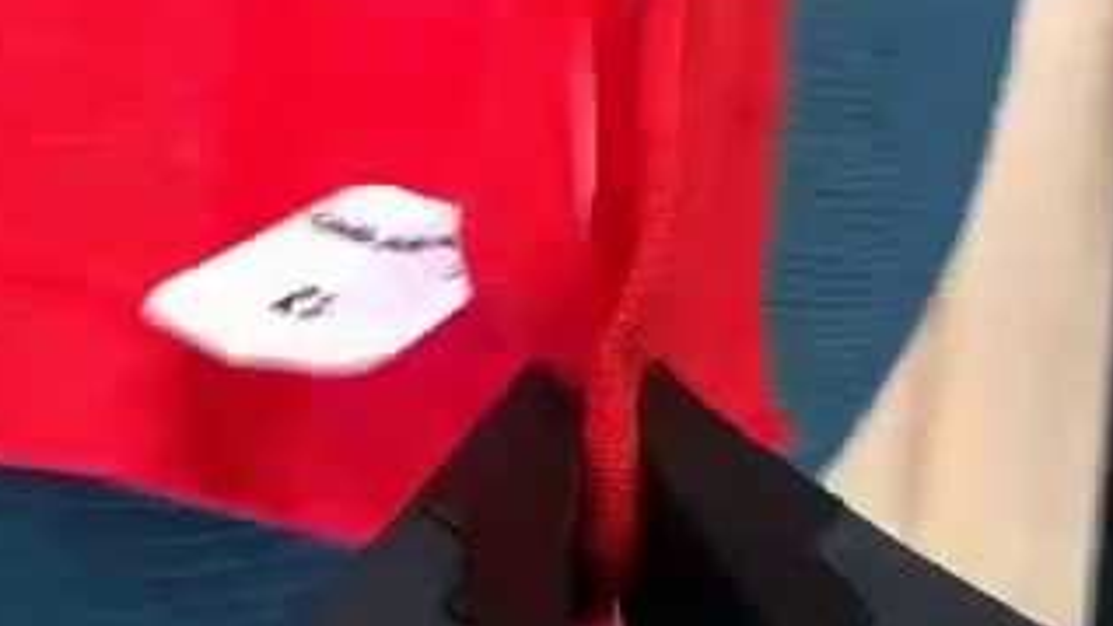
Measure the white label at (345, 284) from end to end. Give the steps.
True span ≈ 4.0 cm
Endpoints: (208, 355), (460, 226)
Apparent span = √((460 − 208)² + (355 − 226)²) = 283 px
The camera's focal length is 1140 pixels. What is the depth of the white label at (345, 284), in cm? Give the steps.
Depth = focal length × true span ÷ apparent span = 1140 × 4.0 ÷ 283 = 16.1 cm
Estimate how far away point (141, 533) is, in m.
0.148
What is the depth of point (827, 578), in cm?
6.5
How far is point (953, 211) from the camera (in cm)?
24.1
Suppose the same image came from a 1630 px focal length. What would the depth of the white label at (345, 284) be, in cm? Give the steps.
Depth = focal length × true span ÷ apparent span = 1630 × 4.0 ÷ 283 = 23.0 cm
